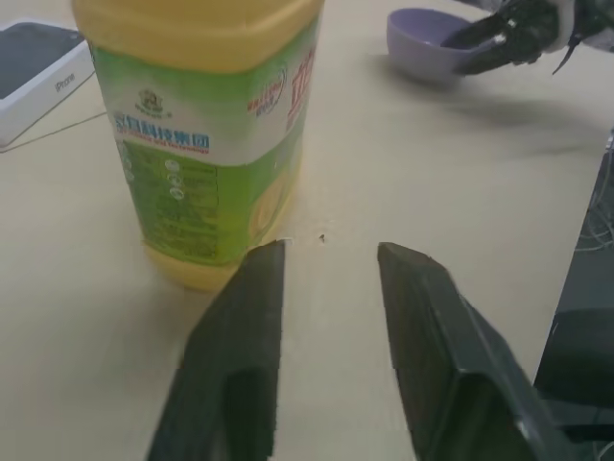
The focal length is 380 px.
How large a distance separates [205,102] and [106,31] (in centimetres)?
3.6

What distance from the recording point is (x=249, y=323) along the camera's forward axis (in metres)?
0.067

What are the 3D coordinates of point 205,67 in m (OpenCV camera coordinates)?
(-0.031, -0.051, 0.119)

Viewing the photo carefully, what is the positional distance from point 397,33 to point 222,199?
1.095 feet

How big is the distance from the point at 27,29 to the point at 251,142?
0.336 metres

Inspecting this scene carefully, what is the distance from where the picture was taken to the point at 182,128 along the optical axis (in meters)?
0.139

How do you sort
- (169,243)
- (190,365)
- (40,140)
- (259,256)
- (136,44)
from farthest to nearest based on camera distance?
(40,140), (169,243), (136,44), (259,256), (190,365)

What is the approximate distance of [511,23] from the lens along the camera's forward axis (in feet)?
1.193

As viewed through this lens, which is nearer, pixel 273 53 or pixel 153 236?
pixel 273 53

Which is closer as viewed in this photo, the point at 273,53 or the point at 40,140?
the point at 273,53

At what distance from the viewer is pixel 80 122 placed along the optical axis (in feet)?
0.996

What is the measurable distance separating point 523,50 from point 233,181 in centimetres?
35.3

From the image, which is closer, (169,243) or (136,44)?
(136,44)

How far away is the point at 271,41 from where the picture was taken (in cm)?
12.5

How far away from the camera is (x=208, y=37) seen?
113mm

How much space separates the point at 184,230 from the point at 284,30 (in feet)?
0.322

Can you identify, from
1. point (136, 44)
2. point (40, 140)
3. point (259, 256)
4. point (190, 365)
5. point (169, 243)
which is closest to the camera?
point (190, 365)

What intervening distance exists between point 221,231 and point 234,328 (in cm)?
11.7

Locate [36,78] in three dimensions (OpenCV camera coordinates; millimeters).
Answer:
(-211, -120, 295)

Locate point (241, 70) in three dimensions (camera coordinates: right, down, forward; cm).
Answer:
(-2.1, -5.2, 12.2)

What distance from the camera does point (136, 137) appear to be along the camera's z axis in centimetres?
14.8

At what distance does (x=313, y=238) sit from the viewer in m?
0.255

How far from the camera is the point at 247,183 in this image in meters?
0.163
